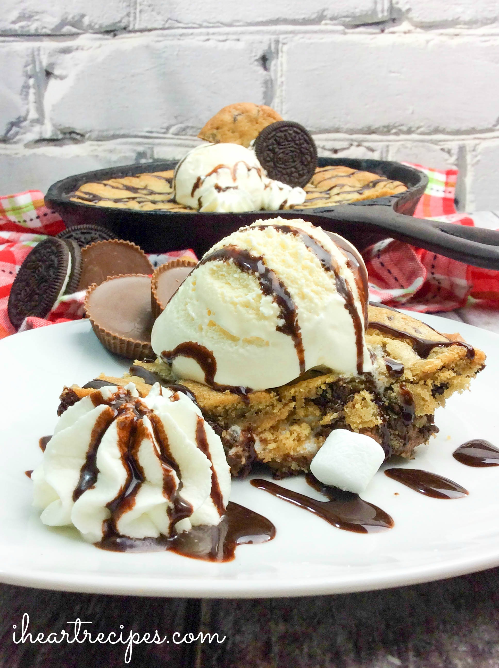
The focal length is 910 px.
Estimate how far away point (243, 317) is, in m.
0.28
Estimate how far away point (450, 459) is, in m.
0.29
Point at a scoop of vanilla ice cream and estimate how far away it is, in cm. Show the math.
Location: (267, 310)
Opposite edges: (151, 340), (359, 286)
Size in the image = √((359 − 151)² + (340 − 286)²) = 215 px
Actual size ≈ 6.8 cm
Distance = focal length × actual size ÷ size in the image = 910 × 6.8 ÷ 215 = 28.8 cm
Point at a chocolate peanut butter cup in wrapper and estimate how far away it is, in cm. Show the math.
Location: (122, 315)
Opposite edges: (112, 276), (133, 359)
Size in the image = √((133 − 112)² + (359 − 276)²) = 86 px
Actual size ≈ 3.4 cm
Distance = focal length × actual size ÷ size in the image = 910 × 3.4 ÷ 86 = 36.0 cm
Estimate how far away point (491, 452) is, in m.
0.29
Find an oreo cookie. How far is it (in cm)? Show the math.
Location: (40, 280)
Opposite edges: (13, 325), (63, 241)
Size in the image = √((63 − 13)² + (325 − 241)²) = 98 px
Actual size ≈ 4.4 cm
Distance = focal length × actual size ÷ size in the image = 910 × 4.4 ÷ 98 = 40.9 cm
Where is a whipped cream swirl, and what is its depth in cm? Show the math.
Location: (131, 467)
Opposite edges: (31, 474), (226, 463)
Size in the image = √((226 − 31)² + (474 − 463)²) = 195 px
Actual size ≈ 5.4 cm
Distance = focal length × actual size ÷ size in the image = 910 × 5.4 ÷ 195 = 25.2 cm
